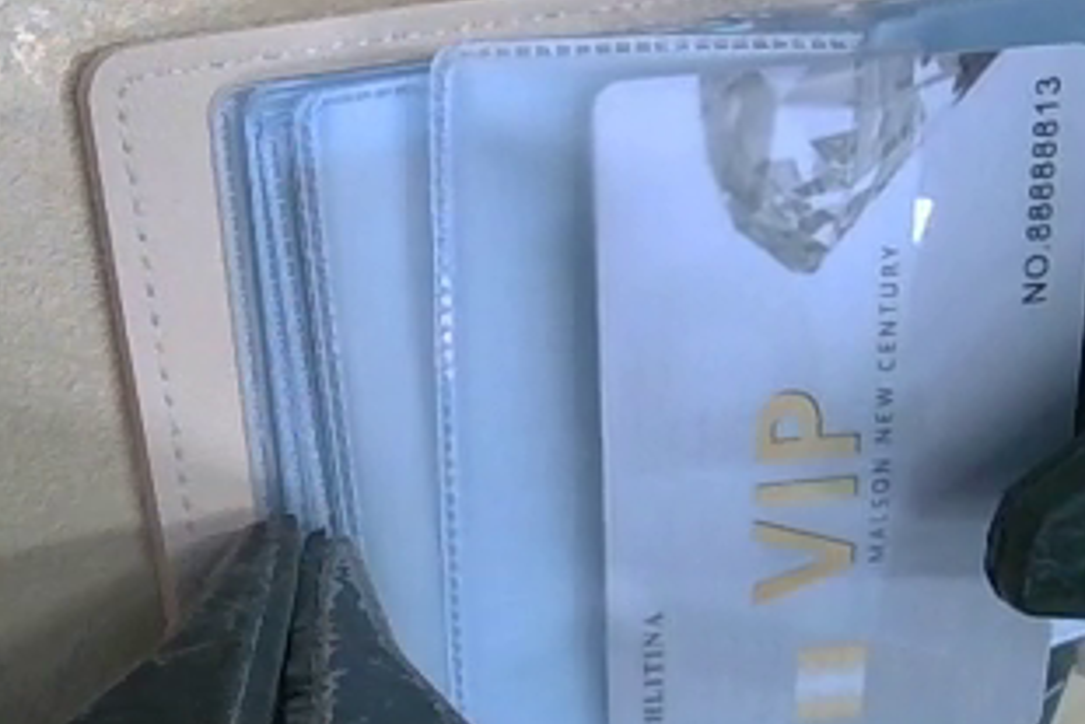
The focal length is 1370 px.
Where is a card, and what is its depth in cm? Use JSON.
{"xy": [845, 246], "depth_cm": 14.5}
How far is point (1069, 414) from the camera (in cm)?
15.2
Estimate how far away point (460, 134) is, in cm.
14.3
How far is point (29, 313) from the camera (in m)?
0.131
